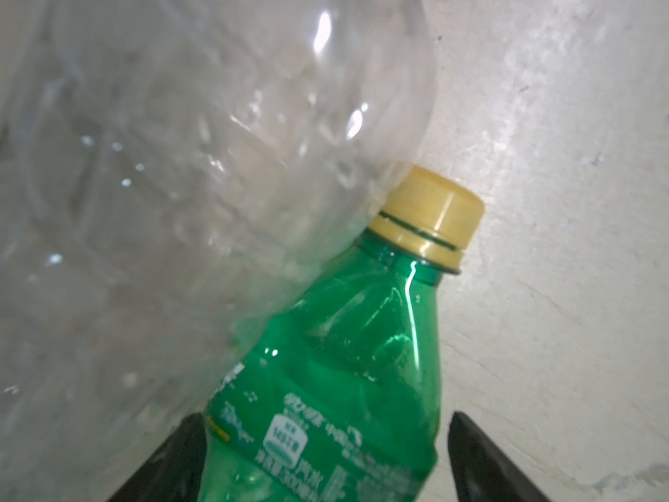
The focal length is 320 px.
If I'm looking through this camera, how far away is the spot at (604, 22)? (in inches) Approximately 3.3 inches.
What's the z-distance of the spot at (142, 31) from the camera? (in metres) The depth is 0.087 metres.
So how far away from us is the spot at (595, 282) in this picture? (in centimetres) Depth: 10.7 centimetres.
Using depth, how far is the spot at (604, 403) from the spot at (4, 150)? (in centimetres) The distance is about 22.8 centimetres.
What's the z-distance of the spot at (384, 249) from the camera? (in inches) That's 3.1 inches.
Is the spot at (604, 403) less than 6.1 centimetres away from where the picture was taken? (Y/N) N
